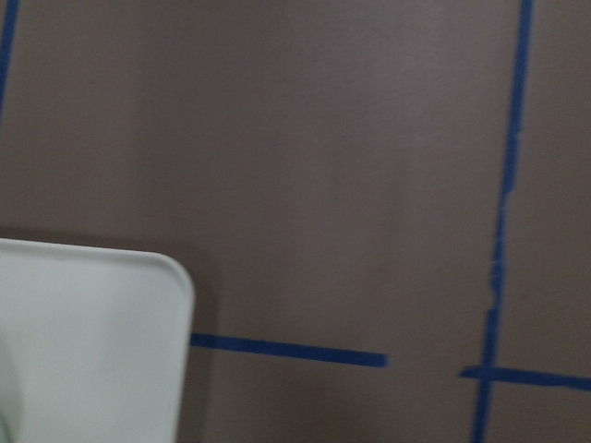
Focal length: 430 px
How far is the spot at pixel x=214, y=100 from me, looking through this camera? Approximately 32.5 cm
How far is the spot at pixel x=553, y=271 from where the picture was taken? Approximately 30.3 cm
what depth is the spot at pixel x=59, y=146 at Approximately 32.8 cm
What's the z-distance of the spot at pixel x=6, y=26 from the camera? Approximately 33.7 cm
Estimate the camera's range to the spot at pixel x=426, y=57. Approximately 31.8 cm
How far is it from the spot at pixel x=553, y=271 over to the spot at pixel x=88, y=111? Approximately 36.5 cm
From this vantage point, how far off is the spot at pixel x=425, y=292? Approximately 30.6 cm
